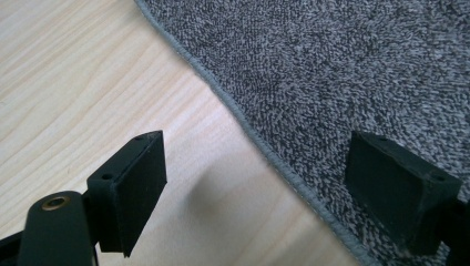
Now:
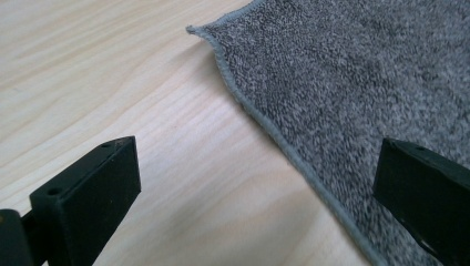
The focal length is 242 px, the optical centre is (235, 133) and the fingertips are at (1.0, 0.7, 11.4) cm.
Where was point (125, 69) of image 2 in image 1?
[91, 67]
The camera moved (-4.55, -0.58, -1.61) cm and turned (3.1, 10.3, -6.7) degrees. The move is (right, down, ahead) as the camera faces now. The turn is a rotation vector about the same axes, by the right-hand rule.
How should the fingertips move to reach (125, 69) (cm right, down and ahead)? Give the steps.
In image 1: (91, 67)
Lens distortion: small
Corrected for the turn = (91, 67) rotated by (-3.1, -10.3, 6.7) degrees = (37, 52)
Shift in x = 37 - 125 = -88 px
Pixels from centre = 37 - 235 = -198 px
Depth = (focal length * move right - pixels from centre * move ahead) / shift = (242 * (-4.55) - (-198) * (-1.61)) / (-88) = (-1101.1 - 318.78) / (-88) = -1419.88 / (-88) = 16.1 cm
Right of the camera = (x - centre x) * depth / focal length = (125 - 235) * 16.1 / 242 = -7.3 cm
Down from the camera = (y - centre y) * depth / focal length = (69 - 133) * 16.1 / 242 = -4.3 cm
From the fingertips = (right, down, depth) - fingertips = (-7.3, -4.3, 16.1) - (1.0, 0.7, 11.4) = (-8.3, -5.0, 4.7) cm
Between the fingers? no
